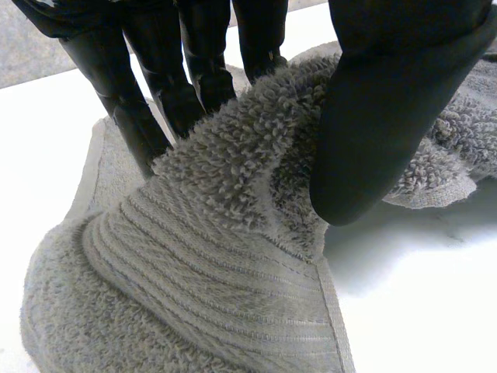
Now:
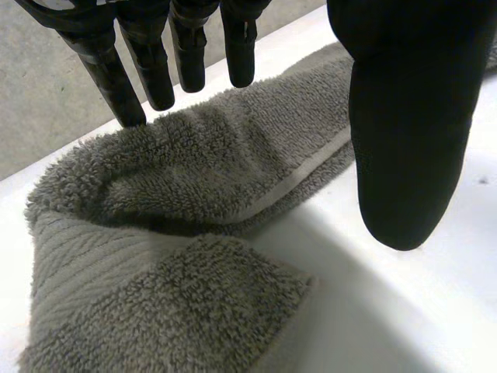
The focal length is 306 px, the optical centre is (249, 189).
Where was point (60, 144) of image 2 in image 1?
[12, 81]
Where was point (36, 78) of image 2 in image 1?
out of view
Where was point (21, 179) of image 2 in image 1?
out of view
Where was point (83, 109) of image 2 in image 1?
[49, 47]
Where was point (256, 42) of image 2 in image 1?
hidden
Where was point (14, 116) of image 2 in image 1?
out of view
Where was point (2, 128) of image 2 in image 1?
out of view
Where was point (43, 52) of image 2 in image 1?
out of view
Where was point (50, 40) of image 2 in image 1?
out of view
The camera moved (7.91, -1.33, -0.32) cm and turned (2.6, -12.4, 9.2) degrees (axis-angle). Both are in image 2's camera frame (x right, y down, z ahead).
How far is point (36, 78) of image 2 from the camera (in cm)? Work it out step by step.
Same point in image 1: out of view, so can't triangulate
Depth by eye ≈ 60.3 cm
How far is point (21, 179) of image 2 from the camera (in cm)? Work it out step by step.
Same point in image 1: out of view, so can't triangulate
Depth by eye ≈ 58.5 cm
